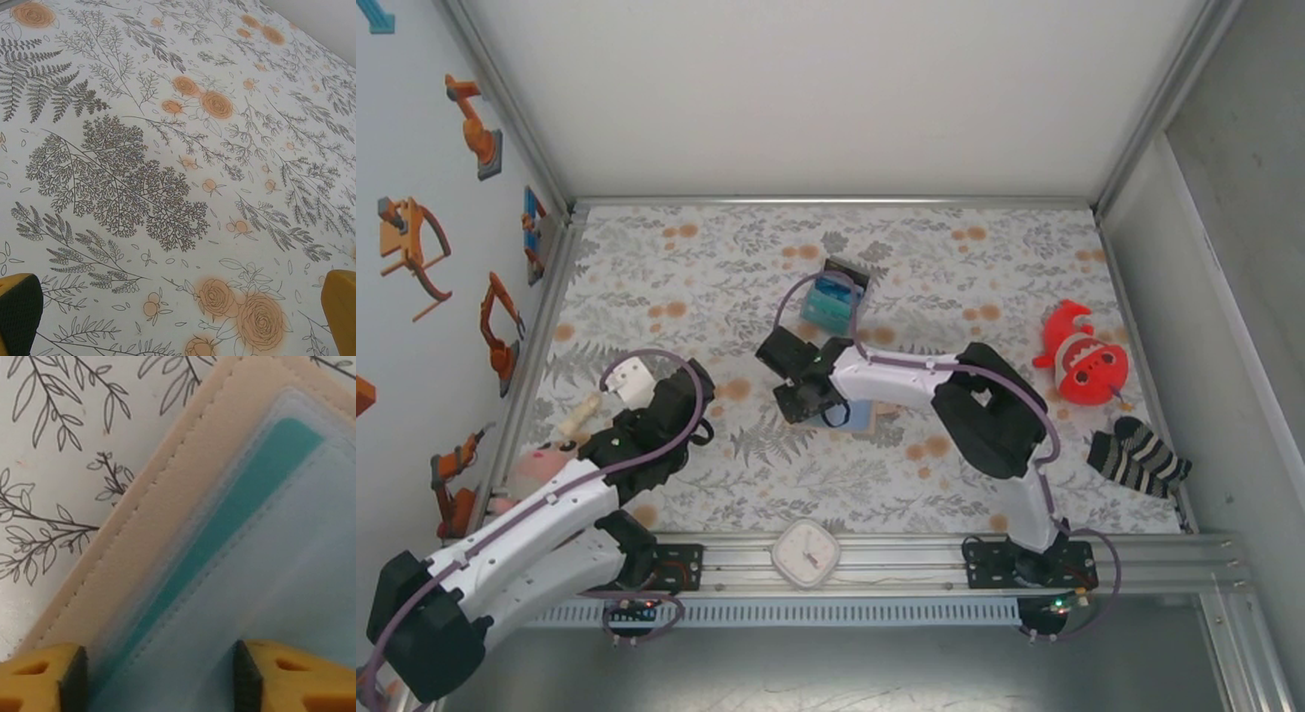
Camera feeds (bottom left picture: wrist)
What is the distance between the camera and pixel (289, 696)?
Approximately 7.3 centimeters.

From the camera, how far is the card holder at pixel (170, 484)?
Approximately 9.6 centimeters.

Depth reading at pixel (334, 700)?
Approximately 7.5 centimeters.

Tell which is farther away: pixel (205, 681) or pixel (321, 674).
Pixel (205, 681).

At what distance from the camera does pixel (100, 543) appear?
Approximately 10.1 centimeters.

